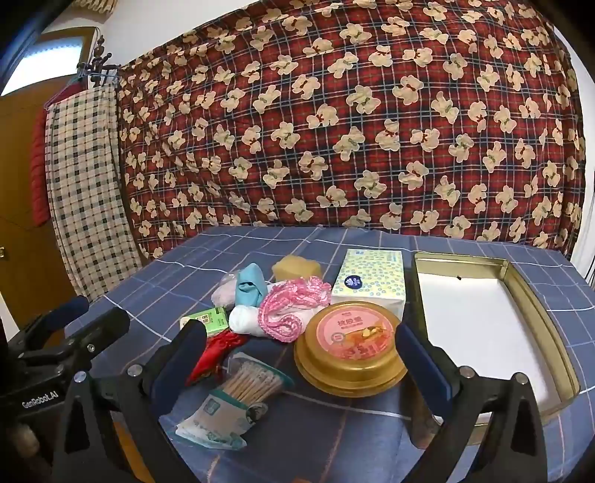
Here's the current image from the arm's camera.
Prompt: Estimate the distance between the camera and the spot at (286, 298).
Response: 21.1 cm

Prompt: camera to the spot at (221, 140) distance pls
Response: 56.2 cm

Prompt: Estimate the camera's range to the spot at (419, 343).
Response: 8.2 cm

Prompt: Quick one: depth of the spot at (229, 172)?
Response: 60.4 cm

